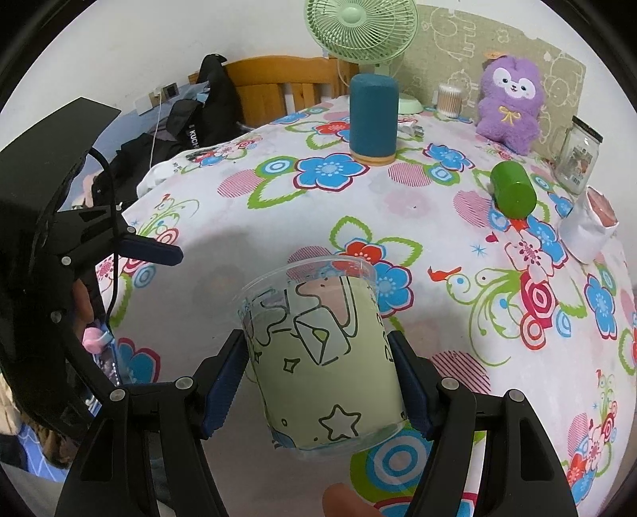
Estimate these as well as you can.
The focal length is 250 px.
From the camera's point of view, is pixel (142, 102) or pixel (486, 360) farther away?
pixel (142, 102)
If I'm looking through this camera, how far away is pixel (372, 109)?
approx. 21.6cm
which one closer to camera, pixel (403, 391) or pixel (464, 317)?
pixel (403, 391)
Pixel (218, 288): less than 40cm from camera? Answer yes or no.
yes
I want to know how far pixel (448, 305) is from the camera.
approx. 15.4cm
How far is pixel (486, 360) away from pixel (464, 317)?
approx. 3.5cm
